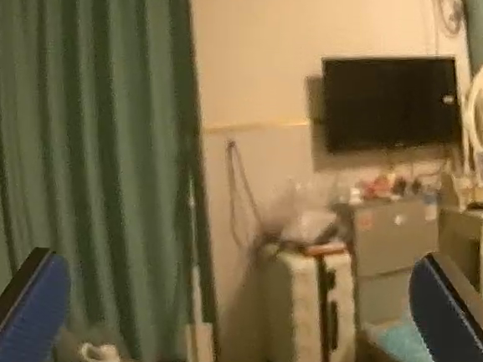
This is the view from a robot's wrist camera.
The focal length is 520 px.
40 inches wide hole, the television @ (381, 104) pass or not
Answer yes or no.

yes

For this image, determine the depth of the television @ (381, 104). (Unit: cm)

232.4

